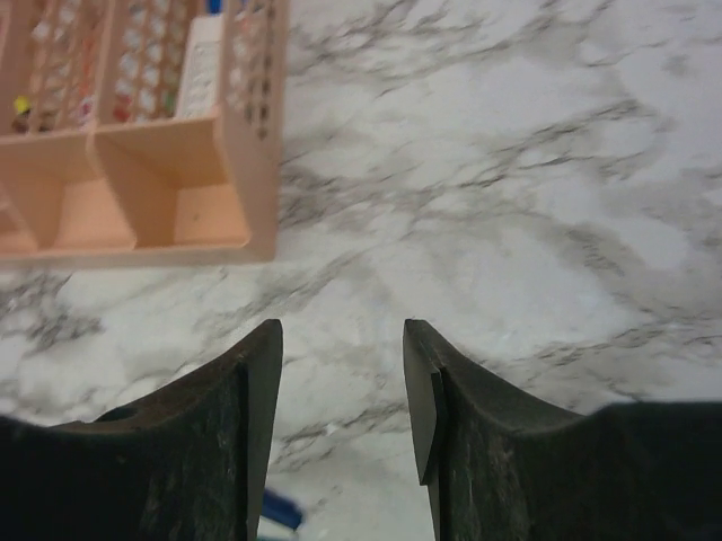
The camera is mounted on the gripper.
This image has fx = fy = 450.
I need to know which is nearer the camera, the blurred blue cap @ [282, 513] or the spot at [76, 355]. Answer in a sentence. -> Of the blurred blue cap @ [282, 513] and the spot at [76, 355], the lower depth value goes to the blurred blue cap @ [282, 513].
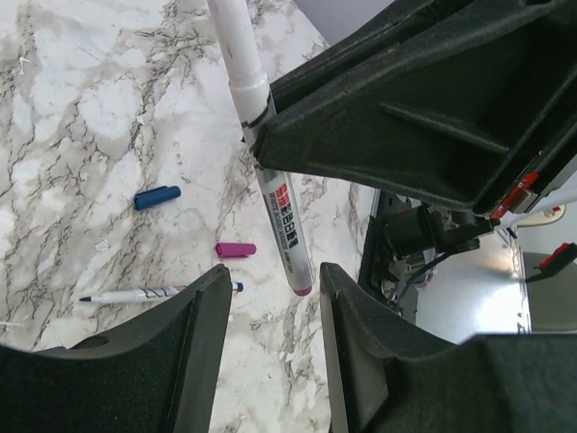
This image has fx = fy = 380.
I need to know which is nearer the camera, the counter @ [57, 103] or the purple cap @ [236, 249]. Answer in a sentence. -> Of the counter @ [57, 103] and the purple cap @ [236, 249], the lower depth value goes to the counter.
